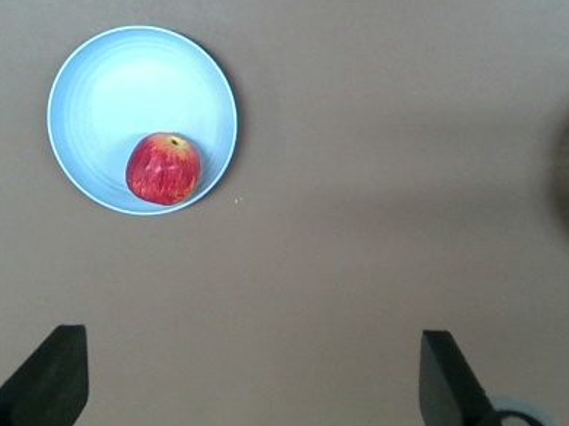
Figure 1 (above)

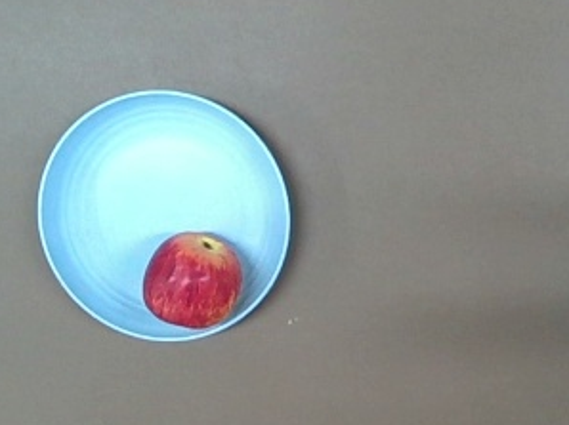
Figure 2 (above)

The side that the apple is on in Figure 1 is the left.
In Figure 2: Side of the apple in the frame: left.
